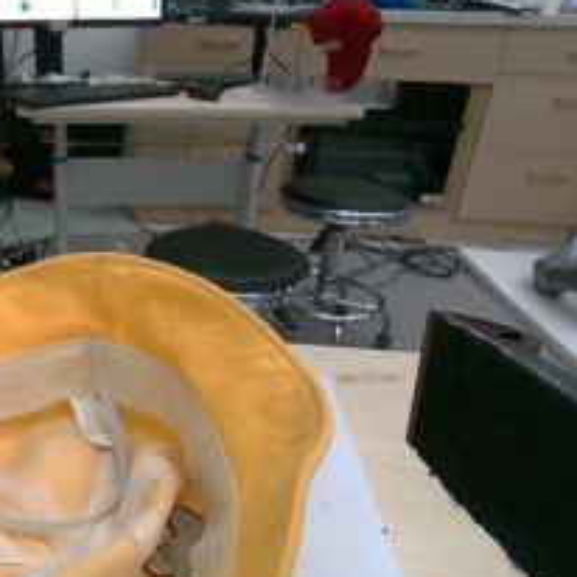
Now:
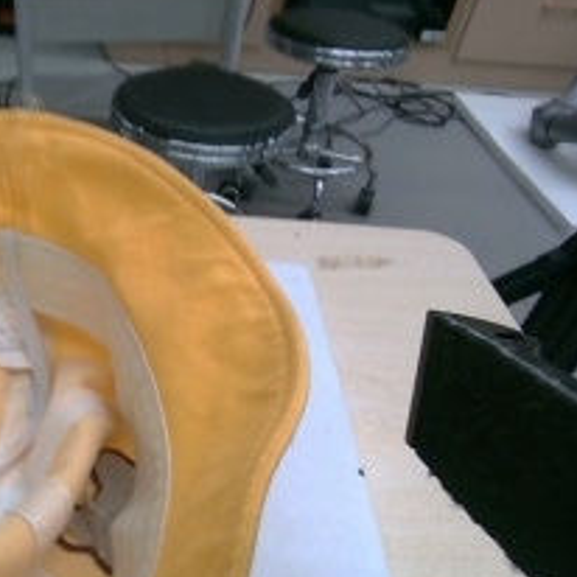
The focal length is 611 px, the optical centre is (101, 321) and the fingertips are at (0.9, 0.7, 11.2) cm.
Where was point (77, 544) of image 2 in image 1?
[159, 573]
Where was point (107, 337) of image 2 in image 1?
[176, 417]
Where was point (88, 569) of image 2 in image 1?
out of view
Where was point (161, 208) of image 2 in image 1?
[216, 319]
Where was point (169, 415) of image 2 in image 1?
[231, 461]
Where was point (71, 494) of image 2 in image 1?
[160, 521]
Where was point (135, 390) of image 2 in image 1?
[203, 450]
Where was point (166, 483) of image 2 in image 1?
[233, 508]
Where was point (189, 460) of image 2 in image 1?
[249, 489]
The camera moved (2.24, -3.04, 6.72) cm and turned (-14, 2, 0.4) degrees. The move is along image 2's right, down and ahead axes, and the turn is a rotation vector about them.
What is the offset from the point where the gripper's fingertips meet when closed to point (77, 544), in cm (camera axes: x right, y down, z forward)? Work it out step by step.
Same point in image 1: (159, 573)
Lens distortion: small
Corrected for the turn = (159, 573) rotated by (14, -2, -0.4) degrees = (135, 411)
Parallax in y = 411 - 544 = -133 px
Pixels from centre = 411 - 321 = 90 px
Depth = (focal length * move down - pixels from centre * move ahead) / parallax = (611 * (-3.04) - 90 * 6.72) / (-133) = (-1857.44 - 604.8) / (-133) = -2462.24 / (-133) = 18.5 cm
Right of the camera = (x - centre x) * depth / focal length = (77 - 101) * 18.5 / 611 = -0.7 cm
Down from the camera = (y - centre y) * depth / focal length = (544 - 321) * 18.5 / 611 = 6.8 cm
Offset = (right, down, depth) - fingertips = (-0.7, 6.8, 18.5) - (0.9, 0.7, 11.2) = (-1.6, 6.1, 7.3) cm
Between the fingers? no
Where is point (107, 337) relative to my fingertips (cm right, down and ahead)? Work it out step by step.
Same point in image 1: (176, 417)
Lens distortion: small
Corrected for the turn = (176, 417) rotated by (14, -2, -0.4) degrees = (154, 266)
Parallax in y = 266 - 337 = -71 px
Pixels from centre = 266 - 321 = -55 px
Depth = (focal length * move down - pixels from centre * move ahead) / parallax = (611 * (-3.04) - (-55) * 6.72) / (-71) = (-1857.44 - (-369.6)) / (-71) = -1487.84 / (-71) = 21.0 cm
Right of the camera = (x - centre x) * depth / focal length = (107 - 101) * 21.0 / 611 = 0.2 cm
Down from the camera = (y - centre y) * depth / focal length = (337 - 321) * 21.0 / 611 = 0.5 cm
Offset = (right, down, depth) - fingertips = (0.2, 0.5, 21.0) - (0.9, 0.7, 11.2) = (-0.7, -0.2, 9.8) cm
Between the fingers? no
